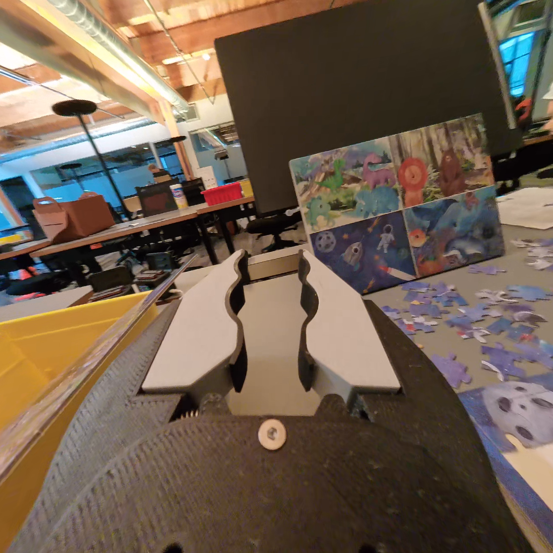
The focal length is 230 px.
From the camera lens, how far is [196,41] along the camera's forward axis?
4.147 m

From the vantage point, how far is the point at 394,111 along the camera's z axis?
14.75 inches

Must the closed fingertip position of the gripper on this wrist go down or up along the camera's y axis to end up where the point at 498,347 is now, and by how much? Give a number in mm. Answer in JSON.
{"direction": "down", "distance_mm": 84}

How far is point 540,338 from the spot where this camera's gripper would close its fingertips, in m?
0.275

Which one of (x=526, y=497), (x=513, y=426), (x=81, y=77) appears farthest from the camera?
(x=81, y=77)

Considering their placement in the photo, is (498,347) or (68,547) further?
(498,347)

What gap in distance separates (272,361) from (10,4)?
4431mm

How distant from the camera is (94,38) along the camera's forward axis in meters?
2.694

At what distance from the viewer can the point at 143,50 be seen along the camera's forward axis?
412.2 cm

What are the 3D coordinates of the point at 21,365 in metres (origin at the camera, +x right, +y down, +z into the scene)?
(-0.331, 0.116, 0.301)

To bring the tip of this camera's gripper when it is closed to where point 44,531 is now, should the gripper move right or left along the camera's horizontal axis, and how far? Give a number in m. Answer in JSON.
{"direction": "left", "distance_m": 0.041}

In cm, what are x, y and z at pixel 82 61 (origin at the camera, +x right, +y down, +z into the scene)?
(-276.3, -306.2, 330.9)

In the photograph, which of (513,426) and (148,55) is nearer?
(513,426)

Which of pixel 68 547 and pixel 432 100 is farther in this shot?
pixel 432 100

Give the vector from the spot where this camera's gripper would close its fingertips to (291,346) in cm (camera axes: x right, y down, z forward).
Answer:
(1.9, 10.2, 13.8)

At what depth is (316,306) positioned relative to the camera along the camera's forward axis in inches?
3.67

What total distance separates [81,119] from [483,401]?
142.27 inches

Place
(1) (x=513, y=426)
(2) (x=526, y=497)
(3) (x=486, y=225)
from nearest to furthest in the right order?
(2) (x=526, y=497)
(1) (x=513, y=426)
(3) (x=486, y=225)

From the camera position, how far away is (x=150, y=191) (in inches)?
90.56

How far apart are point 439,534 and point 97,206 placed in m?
2.497

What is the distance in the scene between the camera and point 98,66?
3563 millimetres

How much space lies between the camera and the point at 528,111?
1.865 m

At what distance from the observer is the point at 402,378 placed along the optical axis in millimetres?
66

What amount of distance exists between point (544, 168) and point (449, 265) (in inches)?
113.53

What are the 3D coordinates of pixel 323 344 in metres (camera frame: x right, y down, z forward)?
(0.015, 0.022, 0.076)

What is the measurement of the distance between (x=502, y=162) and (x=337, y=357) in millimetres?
2891

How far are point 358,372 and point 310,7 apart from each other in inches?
245.33
